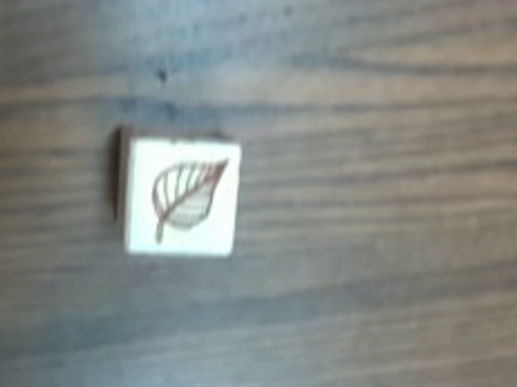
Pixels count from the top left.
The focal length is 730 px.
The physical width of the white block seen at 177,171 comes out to 3.0 cm.
